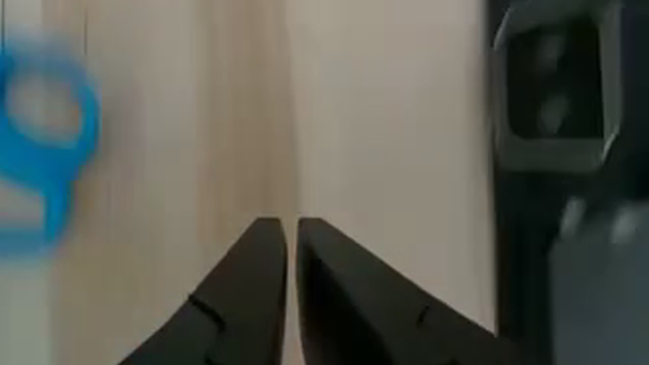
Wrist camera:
[request] is the surface at (146, 16) closer than 10 inches to the camera
[reply] Yes.
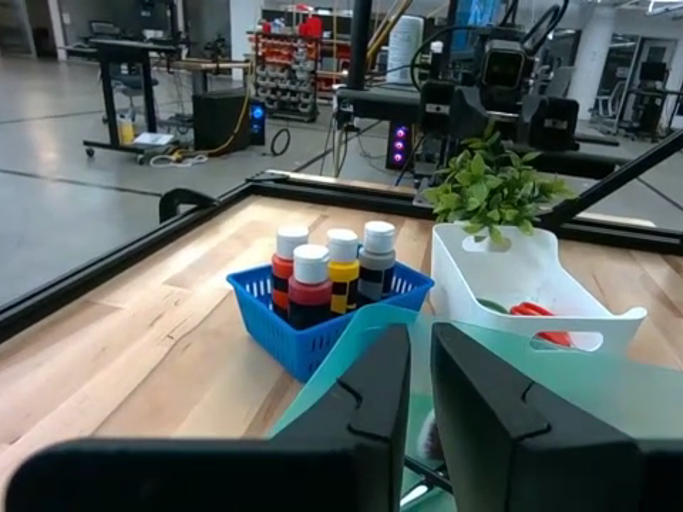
[request] is the surface at (443, 484) closer than 6 inches to the camera
[reply] No.
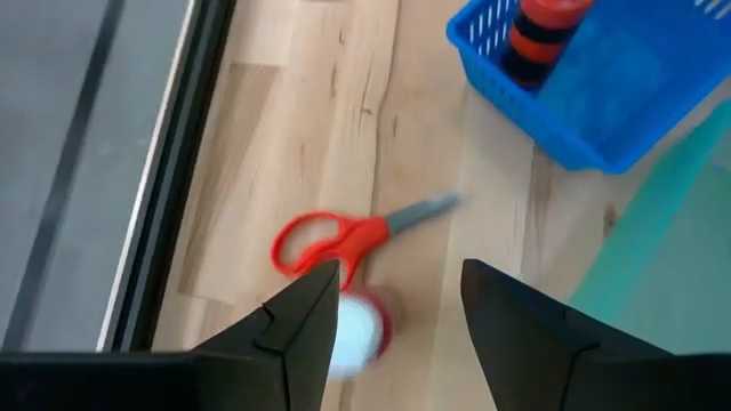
[request] is the surface at (483, 297) closer than 2 inches to the camera
[reply] No.
